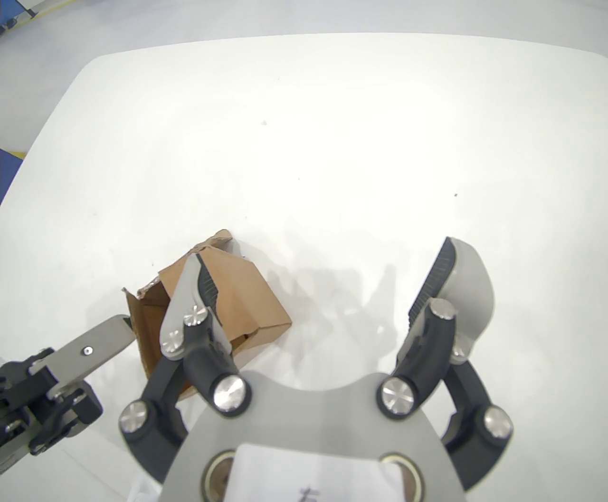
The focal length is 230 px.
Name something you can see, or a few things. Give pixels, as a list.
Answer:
- carton (251, 295)

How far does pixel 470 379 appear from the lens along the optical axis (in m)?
0.08

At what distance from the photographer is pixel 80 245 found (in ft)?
0.99

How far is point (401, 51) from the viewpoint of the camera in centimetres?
30.3

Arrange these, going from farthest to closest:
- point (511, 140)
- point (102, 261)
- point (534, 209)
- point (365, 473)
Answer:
point (102, 261) > point (511, 140) > point (534, 209) > point (365, 473)

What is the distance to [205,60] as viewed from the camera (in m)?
0.38

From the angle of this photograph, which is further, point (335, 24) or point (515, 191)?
point (335, 24)

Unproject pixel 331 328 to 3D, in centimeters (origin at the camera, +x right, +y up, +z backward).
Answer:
(2.0, -8.2, -21.5)

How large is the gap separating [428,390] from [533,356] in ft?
0.66

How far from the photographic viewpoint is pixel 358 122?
28.0 cm

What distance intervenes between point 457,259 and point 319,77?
1.090ft

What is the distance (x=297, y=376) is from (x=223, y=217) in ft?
0.63

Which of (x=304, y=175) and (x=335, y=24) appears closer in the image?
(x=304, y=175)

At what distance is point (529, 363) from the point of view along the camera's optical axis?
18.0cm

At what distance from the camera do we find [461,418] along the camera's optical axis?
71mm

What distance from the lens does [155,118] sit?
35.3 centimetres

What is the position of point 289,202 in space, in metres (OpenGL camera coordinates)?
(-0.023, 0.045, -0.263)

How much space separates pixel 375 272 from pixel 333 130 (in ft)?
0.59
